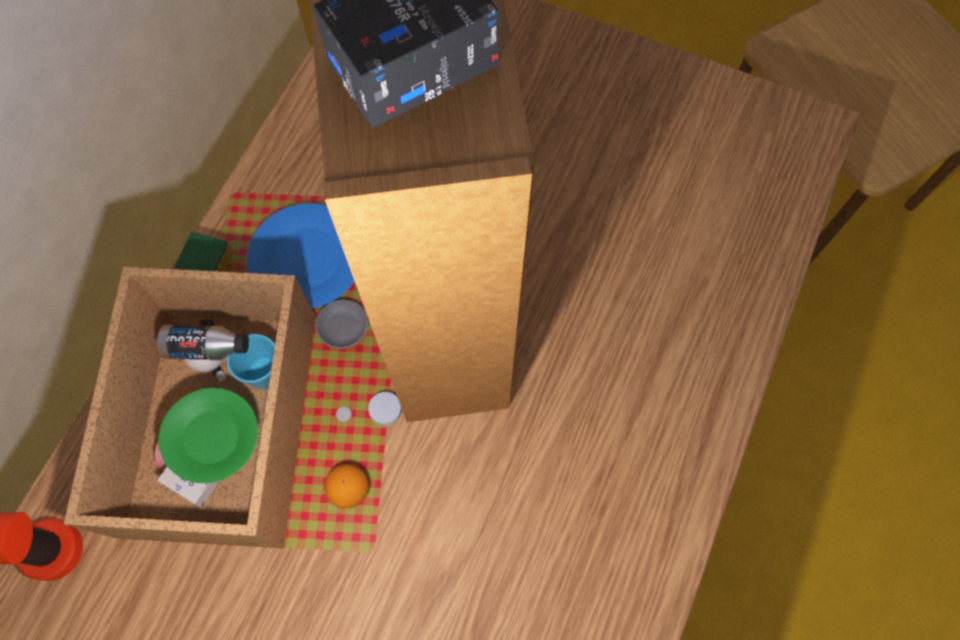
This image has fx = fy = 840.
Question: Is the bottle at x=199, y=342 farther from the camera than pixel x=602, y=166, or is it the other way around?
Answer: That's pixel x=602, y=166.

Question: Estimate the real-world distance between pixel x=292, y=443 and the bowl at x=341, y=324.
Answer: It comes to 0.7 feet.

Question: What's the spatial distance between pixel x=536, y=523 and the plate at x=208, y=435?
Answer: Just about 1.7 feet.

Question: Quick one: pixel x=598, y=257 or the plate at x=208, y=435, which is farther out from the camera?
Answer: Pixel x=598, y=257, by depth.

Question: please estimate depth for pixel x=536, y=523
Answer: Pixel x=536, y=523 sits about 4.2 feet away.

